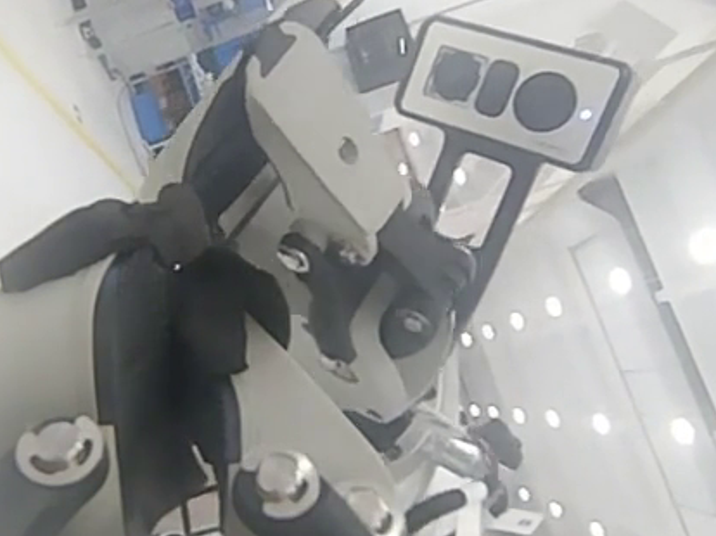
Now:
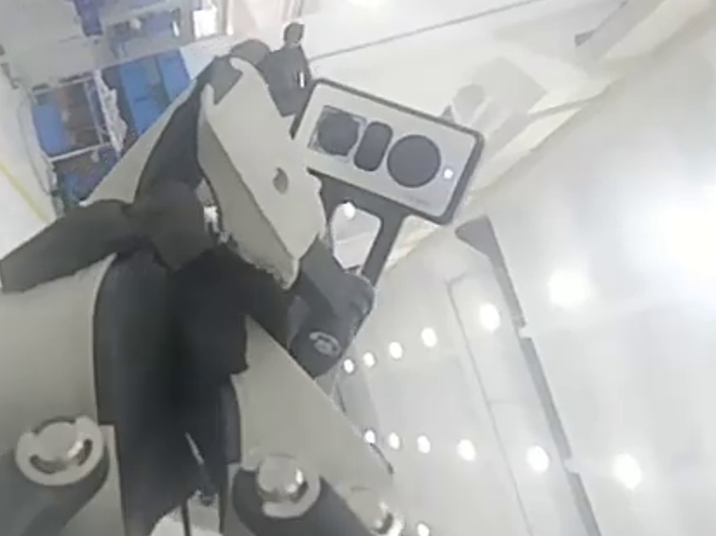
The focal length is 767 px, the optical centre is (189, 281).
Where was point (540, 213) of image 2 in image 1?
[674, 167]
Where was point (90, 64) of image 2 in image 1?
[185, 49]
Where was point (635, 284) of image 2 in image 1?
out of view
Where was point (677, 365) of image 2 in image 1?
out of view
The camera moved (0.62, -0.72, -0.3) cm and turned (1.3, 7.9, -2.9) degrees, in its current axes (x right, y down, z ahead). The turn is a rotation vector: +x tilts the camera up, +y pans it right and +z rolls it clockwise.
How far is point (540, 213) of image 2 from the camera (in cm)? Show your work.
Match in image 1: (674, 167)
Lens distortion: small
Corrected for the turn = (674, 167) rotated by (-1.3, -7.9, 2.9) degrees = (540, 213)
Shift in x = 540 − 540 = 0 px, too small to triangulate
Estimated depth ≈ 923.2 cm
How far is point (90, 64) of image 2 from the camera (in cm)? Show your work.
Match in image 1: (185, 49)
Lens distortion: small
Corrected for the turn = (185, 49) rotated by (-1.3, -7.9, 2.9) degrees = (90, 63)
Shift in y = 63 − 64 = -1 px, too small to triangulate
Estimated depth ≈ 638.6 cm
